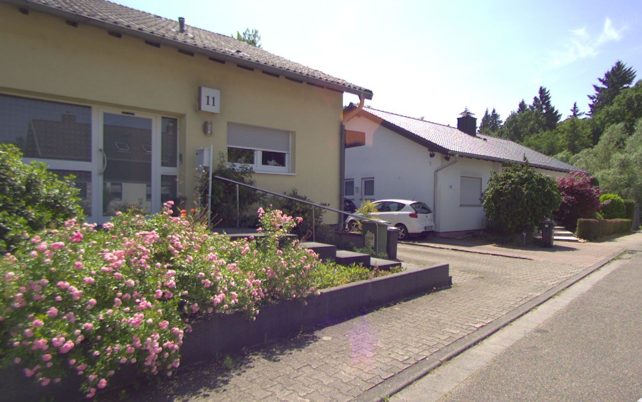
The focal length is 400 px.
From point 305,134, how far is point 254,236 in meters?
4.36

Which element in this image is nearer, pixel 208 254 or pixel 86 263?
pixel 86 263

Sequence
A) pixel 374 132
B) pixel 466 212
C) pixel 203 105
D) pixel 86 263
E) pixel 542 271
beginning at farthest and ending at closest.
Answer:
pixel 374 132, pixel 466 212, pixel 542 271, pixel 203 105, pixel 86 263

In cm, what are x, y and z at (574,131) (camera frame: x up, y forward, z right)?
(1312, 7704, 4978)

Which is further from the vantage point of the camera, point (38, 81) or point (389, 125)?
point (389, 125)

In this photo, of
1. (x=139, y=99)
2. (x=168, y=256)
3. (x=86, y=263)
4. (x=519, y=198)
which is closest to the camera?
(x=86, y=263)

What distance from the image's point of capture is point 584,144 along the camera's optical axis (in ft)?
246

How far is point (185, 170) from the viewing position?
7.64m

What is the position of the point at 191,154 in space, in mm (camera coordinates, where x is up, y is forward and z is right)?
(855, 7681, -2461)

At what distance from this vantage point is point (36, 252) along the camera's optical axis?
9.43ft

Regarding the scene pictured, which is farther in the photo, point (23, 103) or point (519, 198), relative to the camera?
point (519, 198)

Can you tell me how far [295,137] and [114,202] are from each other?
397cm

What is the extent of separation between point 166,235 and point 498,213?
14524 mm

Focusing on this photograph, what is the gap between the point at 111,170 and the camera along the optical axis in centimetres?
716

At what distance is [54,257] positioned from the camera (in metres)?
3.15

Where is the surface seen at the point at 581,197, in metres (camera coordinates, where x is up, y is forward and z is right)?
(0.15, 19.39, 12.89)

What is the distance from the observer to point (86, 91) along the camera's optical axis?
6569 millimetres

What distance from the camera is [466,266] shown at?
9502 mm

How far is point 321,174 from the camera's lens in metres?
9.72

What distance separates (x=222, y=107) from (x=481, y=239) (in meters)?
11.8

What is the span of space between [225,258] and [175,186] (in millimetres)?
3647

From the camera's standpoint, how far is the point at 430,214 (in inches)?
628

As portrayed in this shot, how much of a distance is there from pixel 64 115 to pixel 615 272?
11726 mm
